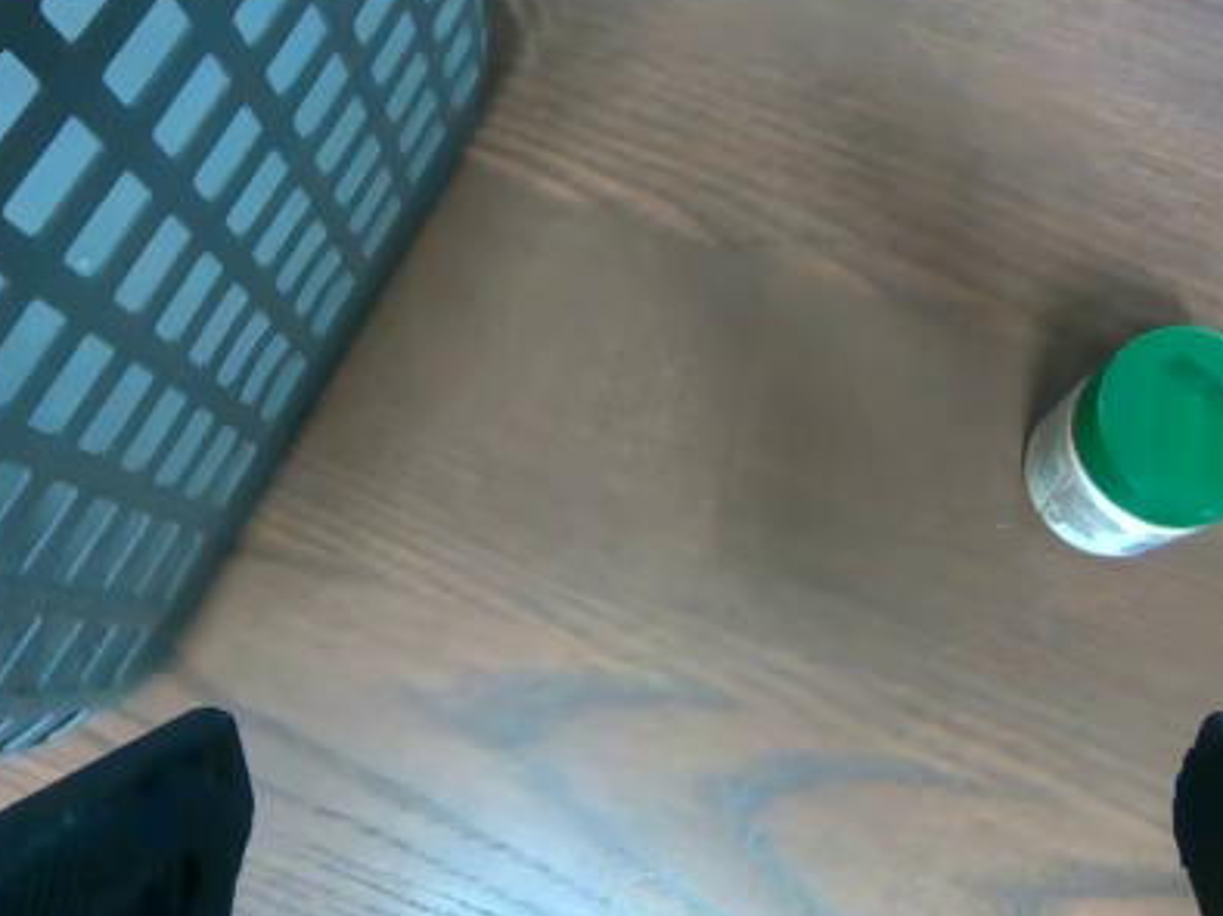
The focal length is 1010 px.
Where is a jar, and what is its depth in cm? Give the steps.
Position in the image: (1156, 454)
Opposite edges: (1097, 373), (1221, 521)
Size in pixels = √((1221 − 1097)² + (521 − 373)²) = 193 px
Actual size ≈ 6.2 cm
Distance from the camera = focal length × actual size ÷ size in pixels = 1010 × 6.2 ÷ 193 = 32.4 cm
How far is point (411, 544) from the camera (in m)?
0.401
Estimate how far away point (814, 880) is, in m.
0.368
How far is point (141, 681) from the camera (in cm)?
36.6
